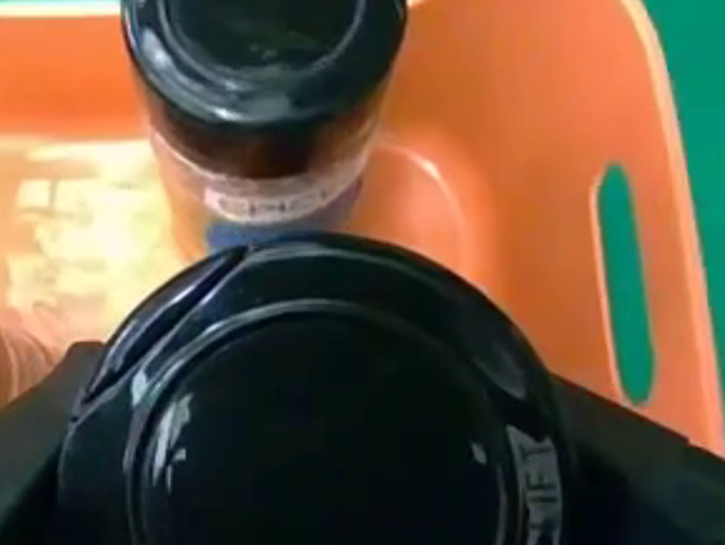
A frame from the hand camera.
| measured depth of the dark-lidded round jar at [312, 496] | 69 mm. |
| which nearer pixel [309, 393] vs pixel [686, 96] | Pixel [309, 393]. |
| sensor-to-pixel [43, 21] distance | 176 mm. |
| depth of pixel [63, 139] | 217 mm. |
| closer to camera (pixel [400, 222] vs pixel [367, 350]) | Pixel [367, 350]. |
